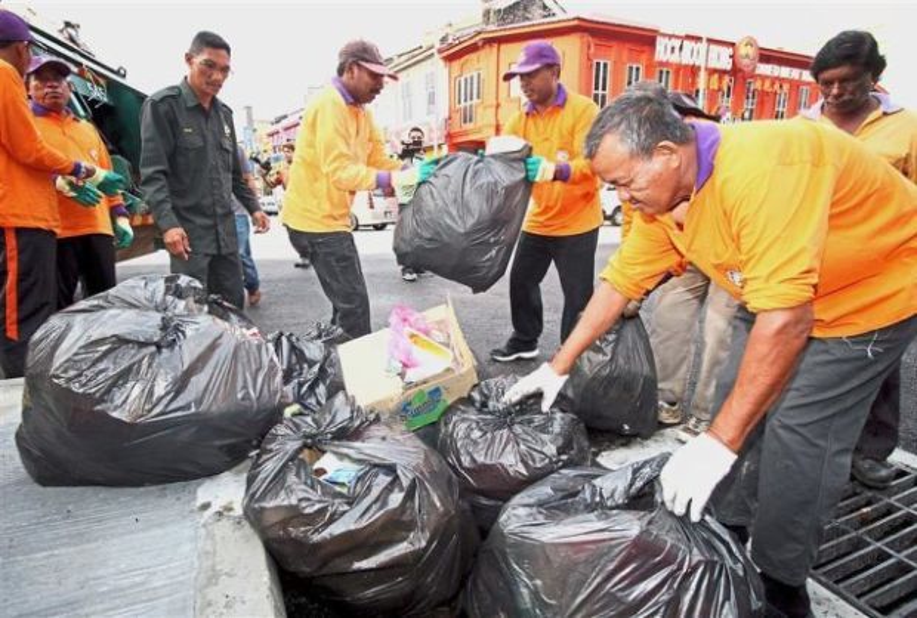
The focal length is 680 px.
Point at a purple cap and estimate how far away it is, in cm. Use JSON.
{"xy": [533, 59], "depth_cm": 278.6}
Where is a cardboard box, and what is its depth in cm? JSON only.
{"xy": [391, 386], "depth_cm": 223.7}
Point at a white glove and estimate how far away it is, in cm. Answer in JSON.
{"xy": [694, 475], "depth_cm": 146.5}
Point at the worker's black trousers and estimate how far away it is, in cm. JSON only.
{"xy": [85, 266], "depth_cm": 298.2}
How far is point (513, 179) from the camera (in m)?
2.419
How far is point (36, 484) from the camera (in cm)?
185.5
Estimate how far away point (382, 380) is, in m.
2.272
